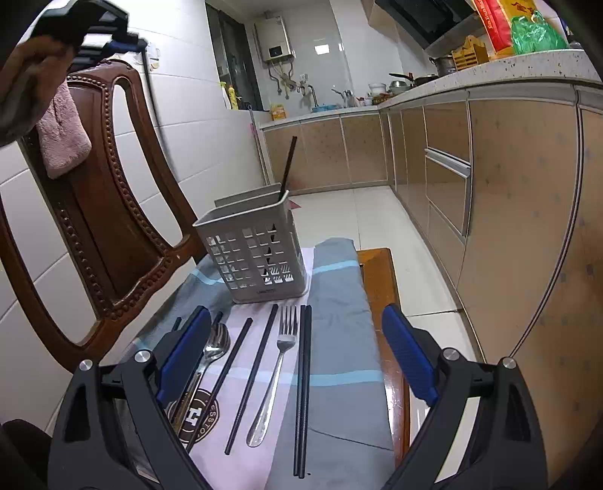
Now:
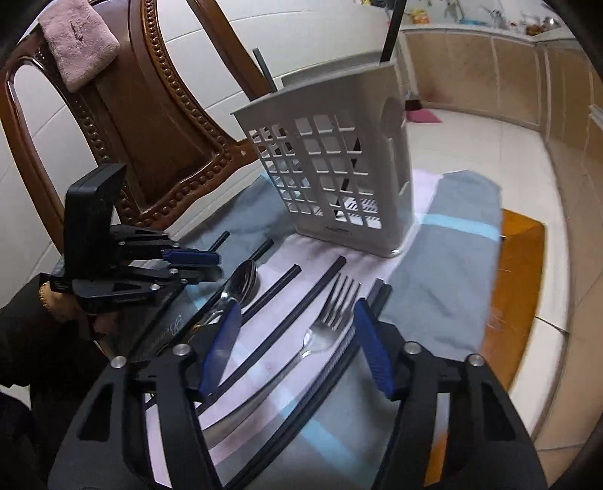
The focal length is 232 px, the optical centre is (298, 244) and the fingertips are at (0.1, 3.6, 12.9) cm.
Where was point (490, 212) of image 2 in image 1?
[350, 254]
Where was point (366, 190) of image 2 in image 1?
[283, 260]
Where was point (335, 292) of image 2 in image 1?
[283, 316]
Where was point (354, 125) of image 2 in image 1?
[275, 229]
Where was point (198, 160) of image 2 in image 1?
[149, 262]
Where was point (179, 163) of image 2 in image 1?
[136, 263]
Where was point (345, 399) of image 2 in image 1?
[320, 357]
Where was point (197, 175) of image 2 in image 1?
[150, 274]
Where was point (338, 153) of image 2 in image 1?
[266, 244]
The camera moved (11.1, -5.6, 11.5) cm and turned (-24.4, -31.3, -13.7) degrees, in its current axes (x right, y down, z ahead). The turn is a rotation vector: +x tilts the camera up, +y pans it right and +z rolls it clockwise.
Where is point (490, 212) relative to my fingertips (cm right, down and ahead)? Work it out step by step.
Match in image 1: (350, 254)
Lens distortion: too large to triangulate
Depth by eye ≈ 16.3 cm
Right of the camera ≈ 18.3 cm
Down from the camera ≈ -3.0 cm
From the fingertips = (right, down, depth) − fingertips = (18.3, -3.0, 16.3) − (0.1, 3.6, 12.9) = (18.2, -6.6, 3.4) cm
Between the fingers? no
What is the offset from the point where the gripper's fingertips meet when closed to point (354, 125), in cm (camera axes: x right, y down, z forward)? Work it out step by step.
Match in image 1: (275, 229)
Lens distortion: too large to triangulate
Depth by eye ≈ 12.9 cm
Right of the camera ≈ 3.5 cm
Down from the camera ≈ -7.4 cm
From the fingertips = (right, down, depth) − fingertips = (3.5, -7.4, 12.9) − (0.1, 3.6, 12.9) = (3.4, -11.0, 0.0) cm
Between the fingers? no
